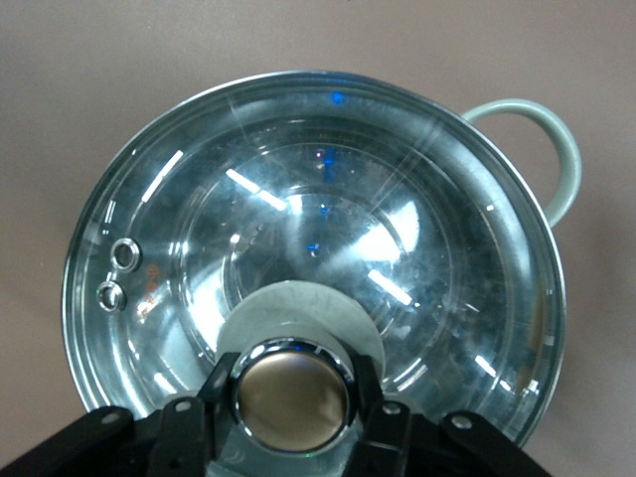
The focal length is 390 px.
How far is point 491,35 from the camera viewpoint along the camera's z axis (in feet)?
0.924

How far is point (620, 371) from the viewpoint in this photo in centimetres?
32.4

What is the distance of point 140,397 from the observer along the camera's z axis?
20.2cm

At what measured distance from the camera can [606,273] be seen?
0.310 meters

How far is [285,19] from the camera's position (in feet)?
0.933

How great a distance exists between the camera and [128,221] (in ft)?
0.619

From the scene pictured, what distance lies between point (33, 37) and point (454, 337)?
36.8cm

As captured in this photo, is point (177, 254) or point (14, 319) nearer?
point (177, 254)

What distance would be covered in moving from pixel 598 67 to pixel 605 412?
0.933ft

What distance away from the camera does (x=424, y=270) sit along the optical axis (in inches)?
8.21

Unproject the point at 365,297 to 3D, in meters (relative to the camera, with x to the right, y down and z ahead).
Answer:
(0.025, 0.031, 0.216)

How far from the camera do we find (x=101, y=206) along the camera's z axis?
0.180m

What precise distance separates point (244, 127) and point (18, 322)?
0.992ft

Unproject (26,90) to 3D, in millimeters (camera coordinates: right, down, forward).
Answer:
(-231, -119, 300)

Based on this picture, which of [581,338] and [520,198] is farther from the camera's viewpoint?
[581,338]

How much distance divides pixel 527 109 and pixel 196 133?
0.152 metres
